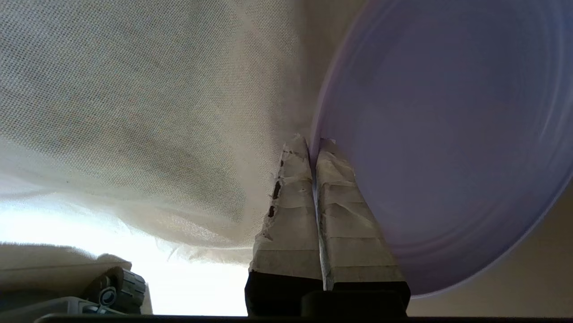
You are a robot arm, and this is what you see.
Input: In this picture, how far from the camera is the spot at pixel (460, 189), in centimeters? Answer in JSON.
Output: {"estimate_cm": 20.7}
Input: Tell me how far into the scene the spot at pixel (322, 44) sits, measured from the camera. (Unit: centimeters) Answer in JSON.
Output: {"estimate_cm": 12.8}
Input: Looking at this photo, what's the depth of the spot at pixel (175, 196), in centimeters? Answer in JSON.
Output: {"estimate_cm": 14.9}
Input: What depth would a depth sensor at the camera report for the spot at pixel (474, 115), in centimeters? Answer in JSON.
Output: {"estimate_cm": 19.0}
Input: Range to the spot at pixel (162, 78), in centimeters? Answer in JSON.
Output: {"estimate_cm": 11.6}
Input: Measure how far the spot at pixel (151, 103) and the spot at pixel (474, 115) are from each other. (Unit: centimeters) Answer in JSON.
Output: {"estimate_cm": 19.2}
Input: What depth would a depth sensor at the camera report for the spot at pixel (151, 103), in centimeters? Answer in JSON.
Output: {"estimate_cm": 11.9}
